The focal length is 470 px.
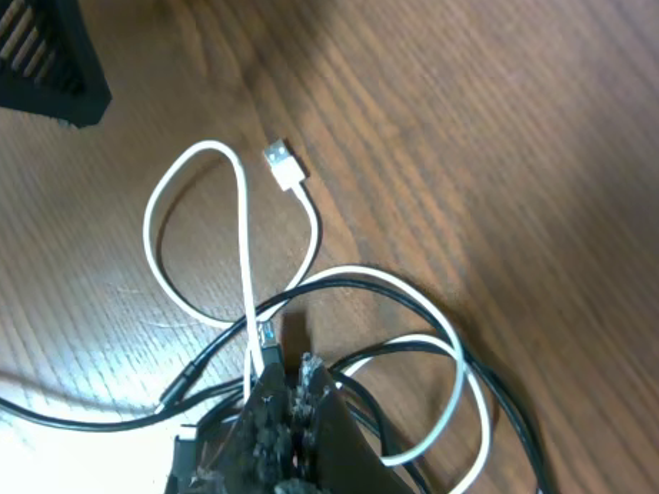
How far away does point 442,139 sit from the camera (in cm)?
25.6

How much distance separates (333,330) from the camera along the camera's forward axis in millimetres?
242

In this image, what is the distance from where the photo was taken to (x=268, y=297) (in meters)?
0.243

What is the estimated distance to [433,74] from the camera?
0.261 meters

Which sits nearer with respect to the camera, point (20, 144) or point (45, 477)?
point (45, 477)

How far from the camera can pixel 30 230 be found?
246 millimetres

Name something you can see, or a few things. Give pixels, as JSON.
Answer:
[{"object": "white cable", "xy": [149, 219]}]

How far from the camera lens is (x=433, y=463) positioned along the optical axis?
0.770 ft

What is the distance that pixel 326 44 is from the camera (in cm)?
26.3

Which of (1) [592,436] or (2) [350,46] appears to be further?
(2) [350,46]

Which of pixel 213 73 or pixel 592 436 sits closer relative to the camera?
pixel 592 436

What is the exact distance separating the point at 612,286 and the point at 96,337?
0.269 meters

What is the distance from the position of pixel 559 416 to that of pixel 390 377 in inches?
3.27

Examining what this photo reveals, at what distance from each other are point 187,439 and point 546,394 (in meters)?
0.175

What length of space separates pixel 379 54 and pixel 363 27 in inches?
0.75

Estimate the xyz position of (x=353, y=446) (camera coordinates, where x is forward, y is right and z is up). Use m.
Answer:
(0.063, 0.003, -0.027)

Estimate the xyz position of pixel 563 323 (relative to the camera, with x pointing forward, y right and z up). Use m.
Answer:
(0.245, 0.117, -0.038)

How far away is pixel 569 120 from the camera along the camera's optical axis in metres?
0.259
